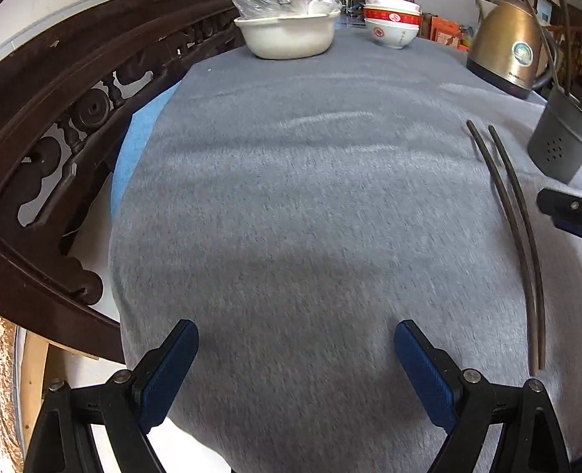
camera-to-spot at 296,415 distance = 9.5 cm
the grey cloth at 295,216 camera range = 16.6 cm
sensor-to-spot at 154,318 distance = 12.9 cm
farther from lens, the spot at 479,158 or the spot at 126,355 = the spot at 479,158
depth to the spot at 318,133 = 21.5 cm
dist the grey cloth at 295,216 to the spot at 479,158 = 18.7 cm
the spot at 369,406 depth estimate = 9.5 cm
depth at the spot at 365,177 = 18.0 cm
